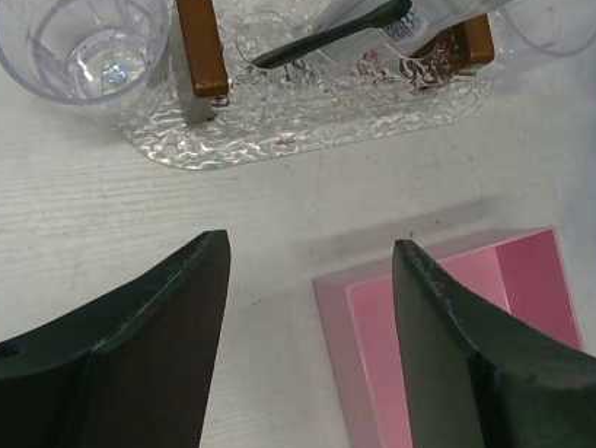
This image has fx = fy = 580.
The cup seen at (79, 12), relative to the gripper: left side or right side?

Confirmed: left.

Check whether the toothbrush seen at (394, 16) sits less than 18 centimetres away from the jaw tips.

Yes

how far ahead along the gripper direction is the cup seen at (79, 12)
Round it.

8 inches ahead.

